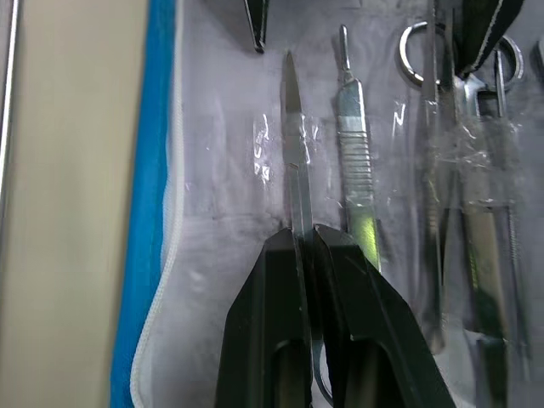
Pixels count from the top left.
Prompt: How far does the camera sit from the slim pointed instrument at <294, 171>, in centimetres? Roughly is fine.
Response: 11

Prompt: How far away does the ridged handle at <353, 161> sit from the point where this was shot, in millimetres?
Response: 110

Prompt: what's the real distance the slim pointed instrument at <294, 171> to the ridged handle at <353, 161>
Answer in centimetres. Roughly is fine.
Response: 2

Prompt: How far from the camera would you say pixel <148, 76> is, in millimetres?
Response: 116

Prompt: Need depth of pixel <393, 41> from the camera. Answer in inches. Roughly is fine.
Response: 5

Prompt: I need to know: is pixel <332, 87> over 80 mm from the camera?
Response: Yes.

